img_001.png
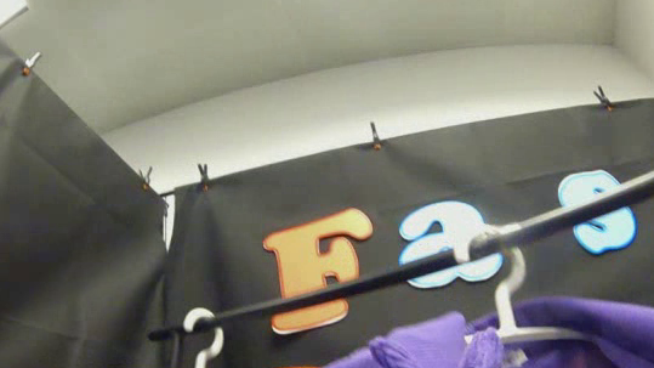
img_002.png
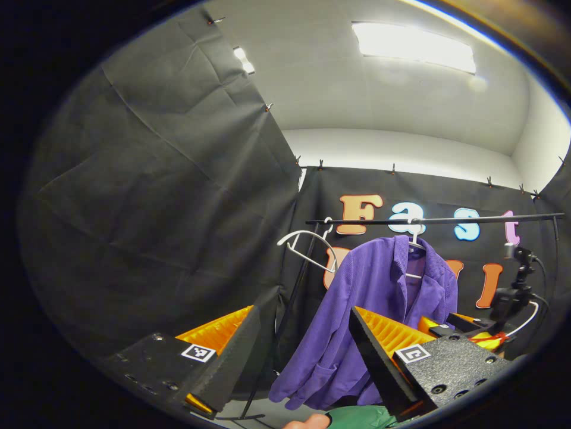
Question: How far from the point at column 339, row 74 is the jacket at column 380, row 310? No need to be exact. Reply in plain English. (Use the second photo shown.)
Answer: 213 cm or so.

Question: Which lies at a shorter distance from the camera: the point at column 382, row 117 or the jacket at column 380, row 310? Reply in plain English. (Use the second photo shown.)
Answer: It's the jacket at column 380, row 310.

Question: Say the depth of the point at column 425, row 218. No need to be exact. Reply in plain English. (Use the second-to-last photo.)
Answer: I'd say 87 cm.

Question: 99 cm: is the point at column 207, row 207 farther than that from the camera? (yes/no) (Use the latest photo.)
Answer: No

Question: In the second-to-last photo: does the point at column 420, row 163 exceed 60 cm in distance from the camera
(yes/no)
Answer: Yes

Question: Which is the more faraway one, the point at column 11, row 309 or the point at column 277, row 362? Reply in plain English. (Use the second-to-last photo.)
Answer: The point at column 277, row 362 is further.

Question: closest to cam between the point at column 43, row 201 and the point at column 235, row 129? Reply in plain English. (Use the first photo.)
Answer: The closer one is the point at column 43, row 201.

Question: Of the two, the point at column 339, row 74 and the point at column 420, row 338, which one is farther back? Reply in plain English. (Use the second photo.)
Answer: That would be the point at column 339, row 74.

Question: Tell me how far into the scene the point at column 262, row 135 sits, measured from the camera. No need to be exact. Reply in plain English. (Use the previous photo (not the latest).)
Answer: 204 cm from the camera.

